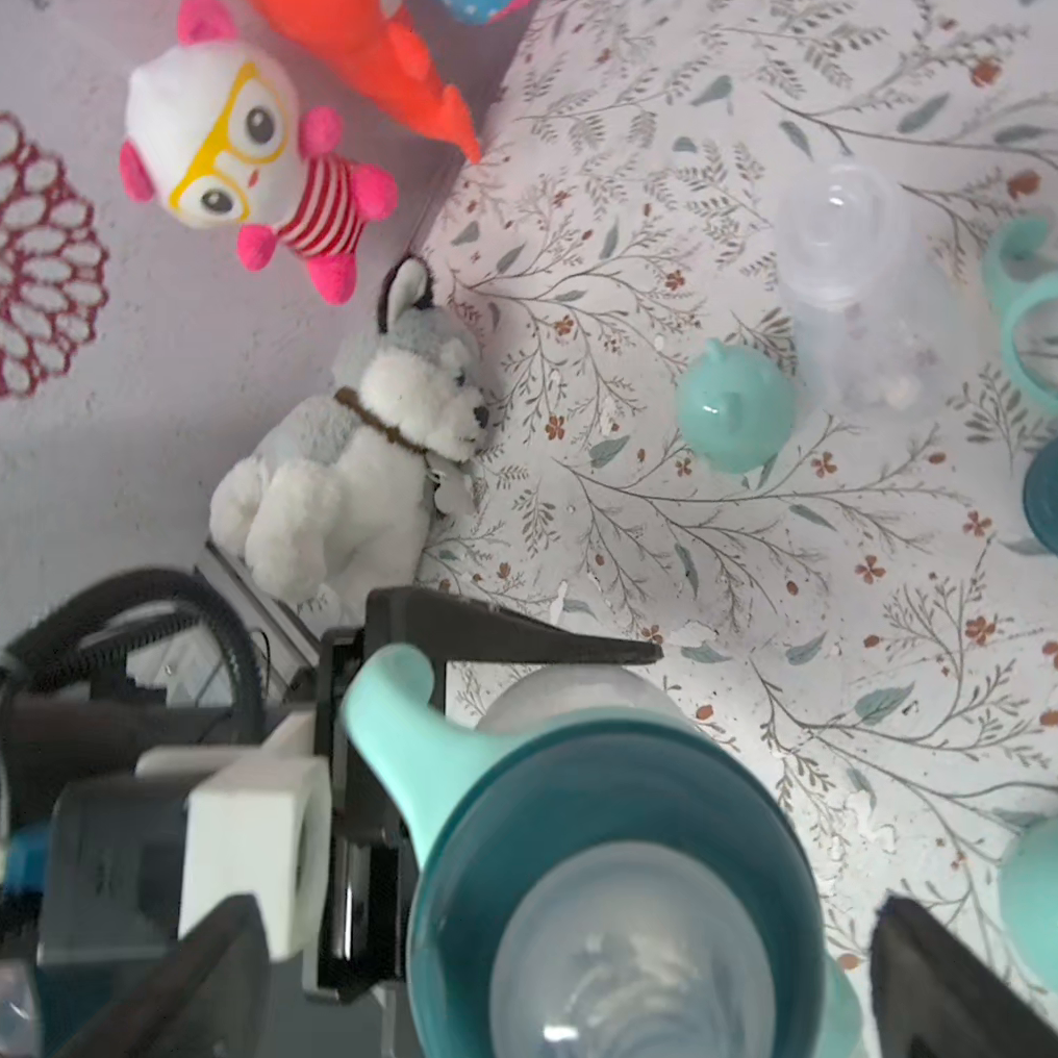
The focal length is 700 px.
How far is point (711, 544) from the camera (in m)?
0.432
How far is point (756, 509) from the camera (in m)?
0.422
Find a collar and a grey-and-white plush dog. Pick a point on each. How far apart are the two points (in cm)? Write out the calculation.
Collar: pixel (345, 394), depth ≈ 50.4 cm
Grey-and-white plush dog: pixel (324, 507), depth ≈ 47.6 cm
Gap in the image plane ≈ 7.8 cm
Depth gap = 50.4 - 47.6 = 2.8 cm
Straight-line distance = sqrt(gap in the image plane^2 + depth gap^2) = sqrt(7.8^2 + 2.8^2) = 8.3 cm
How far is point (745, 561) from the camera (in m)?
0.419
